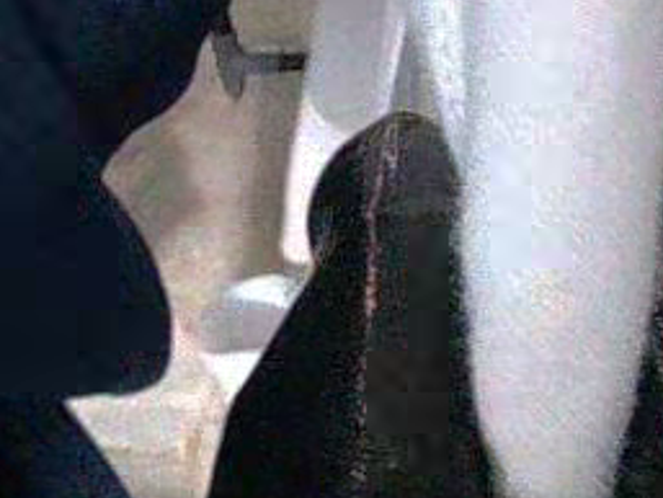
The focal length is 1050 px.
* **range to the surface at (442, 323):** 0.066 m
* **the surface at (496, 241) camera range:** 0.060 m
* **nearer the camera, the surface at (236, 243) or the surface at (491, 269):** the surface at (491, 269)
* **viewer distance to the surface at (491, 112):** 0.060 m
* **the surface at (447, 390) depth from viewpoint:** 0.063 m
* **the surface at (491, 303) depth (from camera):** 0.061 m
